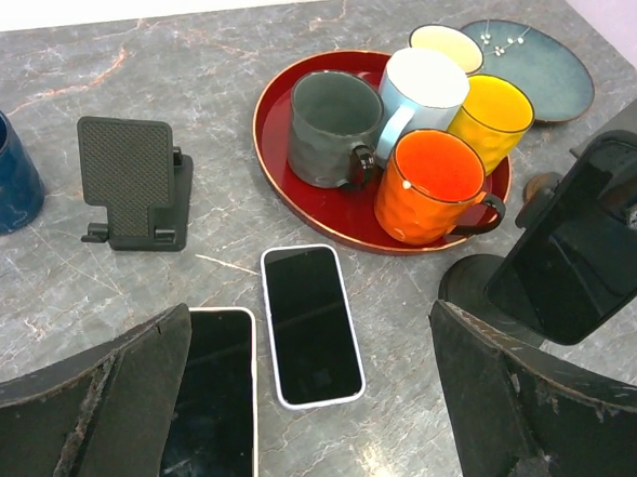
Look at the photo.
To approach the black phone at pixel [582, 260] from the side facing the blue cup at pixel [2, 184], do I come in from the right or left, in the camera view?
Options: right | left
left
Which way do you tap the black phone, right or left in this view, to close the gap between it and the blue cup at pixel [2, 184]?
Options: right | left
left
Rotating the picture 90 degrees counterclockwise, which would sit farther right, the orange cup at pixel [433, 179] or the black phone?
Options: the orange cup | the black phone
the black phone
Suppose a depth-based mist overlay is applied to the picture. Which of the black phone or the orange cup at pixel [433, 179] would be hidden more by the mist?
Options: the black phone | the orange cup
the orange cup
Sorting objects by depth in ascending order, with depth measured from the camera, which comes first, the orange cup at pixel [433, 179] or the black phone?
Options: the black phone | the orange cup
the black phone
